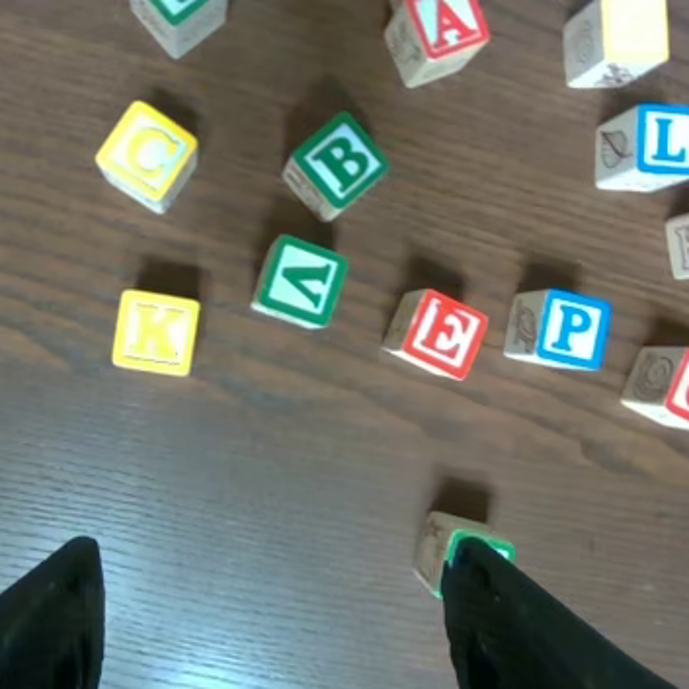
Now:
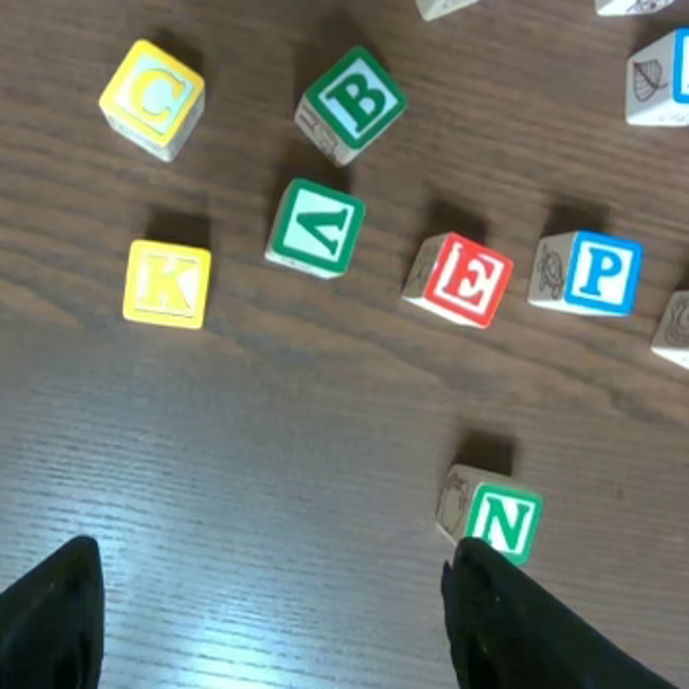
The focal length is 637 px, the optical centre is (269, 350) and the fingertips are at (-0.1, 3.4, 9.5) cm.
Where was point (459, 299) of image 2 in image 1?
[436, 352]
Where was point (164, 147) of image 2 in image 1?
[157, 201]
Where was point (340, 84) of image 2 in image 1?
[326, 147]
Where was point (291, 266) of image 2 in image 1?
[277, 317]
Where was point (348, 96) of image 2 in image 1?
[333, 158]
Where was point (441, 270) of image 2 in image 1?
[419, 324]
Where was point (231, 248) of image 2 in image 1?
[219, 298]
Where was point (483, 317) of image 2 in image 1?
[459, 369]
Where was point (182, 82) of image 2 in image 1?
[176, 142]
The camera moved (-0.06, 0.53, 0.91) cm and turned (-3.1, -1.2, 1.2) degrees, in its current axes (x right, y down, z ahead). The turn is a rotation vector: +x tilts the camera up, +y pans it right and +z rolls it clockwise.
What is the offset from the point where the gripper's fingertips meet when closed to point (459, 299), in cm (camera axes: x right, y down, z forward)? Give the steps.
Same point in image 1: (436, 352)
Lens distortion: small
Corrected for the turn = (436, 352) rotated by (3.1, 1.2, -1.2) degrees = (450, 314)
Parallax in y = 314 - 299 = 15 px
Pixels from centre = 314 - 350 = -36 px
Depth = (focal length × move down - pixels from centre × move ahead) / parallax = (637 × 0.53 - (-36) × 0.91) / 15 = (337.61 - (-32.76)) / 15 = 370.37 / 15 = 24.7 cm
Right of the camera = (x - centre x) × depth / focal length = (459 - 269) × 24.7 / 637 = 7.4 cm
Down from the camera = (y - centre y) × depth / focal length = (299 - 350) × 24.7 / 637 = -2.0 cm
From the fingertips = (right, down, depth) - fingertips = (7.4, -2.0, 24.7) - (-0.1, 3.4, 9.5) = (7.5, -5.4, 15.2) cm
Between the fingers? no
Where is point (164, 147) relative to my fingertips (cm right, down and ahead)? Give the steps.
Same point in image 1: (157, 201)
Lens distortion: small
Corrected for the turn = (157, 201) rotated by (3.1, 1.2, -1.2) degrees = (166, 167)
Parallax in y = 167 - 147 = 20 px
Pixels from centre = 167 - 350 = -183 px
Depth = (focal length × move down - pixels from centre × move ahead) / parallax = (637 × 0.53 - (-183) × 0.91) / 20 = (337.61 - (-166.53)) / 20 = 504.14 / 20 = 25.2 cm
Right of the camera = (x - centre x) × depth / focal length = (164 - 269) × 25.2 / 637 = -4.2 cm
Down from the camera = (y - centre y) × depth / focal length = (147 - 350) × 25.2 / 637 = -8.0 cm
From the fingertips = (right, down, depth) - fingertips = (-4.2, -8.0, 25.2) - (-0.1, 3.4, 9.5) = (-4.1, -11.4, 15.7) cm
Between the fingers? no
